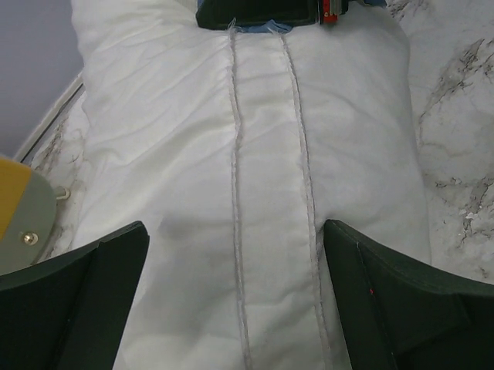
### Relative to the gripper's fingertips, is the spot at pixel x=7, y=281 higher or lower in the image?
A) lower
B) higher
A

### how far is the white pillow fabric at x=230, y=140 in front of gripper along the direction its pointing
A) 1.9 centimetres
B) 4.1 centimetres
B

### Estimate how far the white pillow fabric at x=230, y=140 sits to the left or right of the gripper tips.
Left: 0.3 centimetres.

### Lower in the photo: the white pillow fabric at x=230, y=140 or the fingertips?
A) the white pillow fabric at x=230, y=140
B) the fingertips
B

